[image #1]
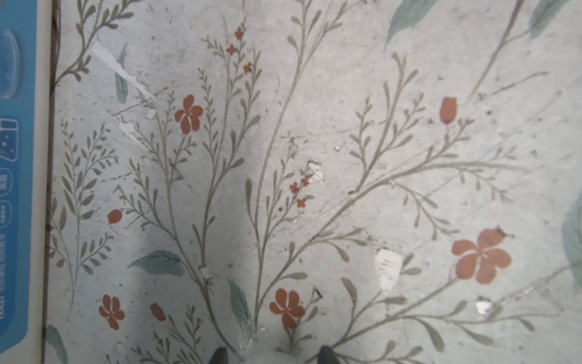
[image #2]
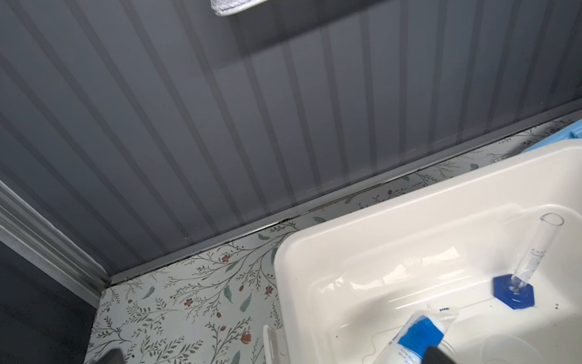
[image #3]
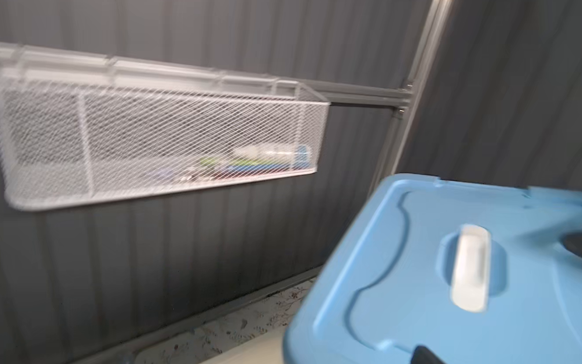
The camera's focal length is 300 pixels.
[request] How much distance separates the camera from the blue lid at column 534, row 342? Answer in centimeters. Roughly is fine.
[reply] Maybe 22 cm.
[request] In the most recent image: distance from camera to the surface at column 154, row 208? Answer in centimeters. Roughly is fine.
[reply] The depth is 48 cm.
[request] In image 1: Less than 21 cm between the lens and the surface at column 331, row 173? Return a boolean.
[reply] true
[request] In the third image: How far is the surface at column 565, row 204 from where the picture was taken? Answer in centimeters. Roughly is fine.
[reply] Its depth is about 33 cm.
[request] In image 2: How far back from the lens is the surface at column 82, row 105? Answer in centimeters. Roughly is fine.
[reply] Somewhere near 40 cm.
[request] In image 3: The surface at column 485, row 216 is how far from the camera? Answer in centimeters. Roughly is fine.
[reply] It's roughly 33 cm from the lens.
